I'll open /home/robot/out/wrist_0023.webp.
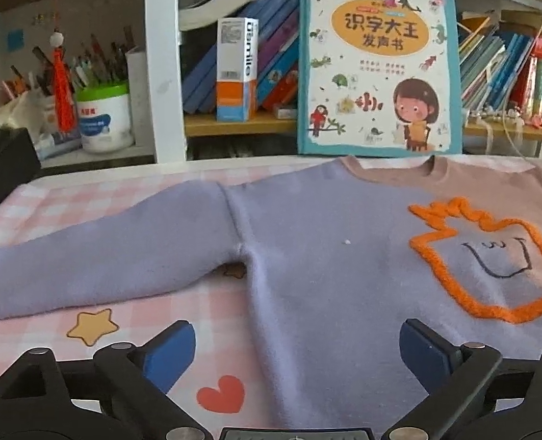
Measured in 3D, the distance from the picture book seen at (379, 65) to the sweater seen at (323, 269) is 35.7 cm.
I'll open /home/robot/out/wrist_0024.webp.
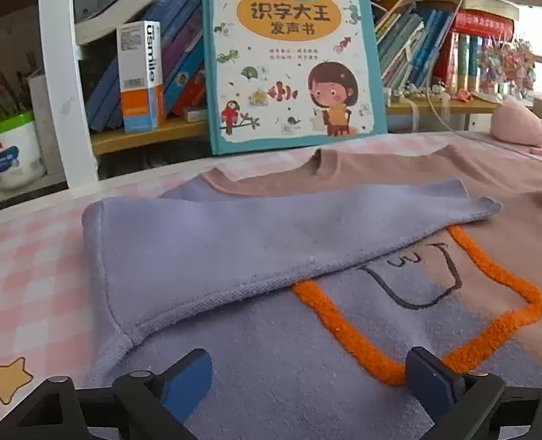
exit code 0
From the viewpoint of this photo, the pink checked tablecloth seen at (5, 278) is 25.5 cm away.
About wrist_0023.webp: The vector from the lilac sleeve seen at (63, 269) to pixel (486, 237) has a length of 35.0 cm.
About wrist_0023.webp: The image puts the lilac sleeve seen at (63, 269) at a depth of 26.9 cm.
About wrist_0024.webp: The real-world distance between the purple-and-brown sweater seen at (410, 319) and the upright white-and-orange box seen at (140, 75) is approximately 41.3 cm.
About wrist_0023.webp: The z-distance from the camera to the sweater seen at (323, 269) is 26.0 cm.
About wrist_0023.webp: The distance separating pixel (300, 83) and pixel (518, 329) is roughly 40.5 cm.
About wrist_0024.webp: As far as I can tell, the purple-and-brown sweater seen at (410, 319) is 18.3 cm from the camera.
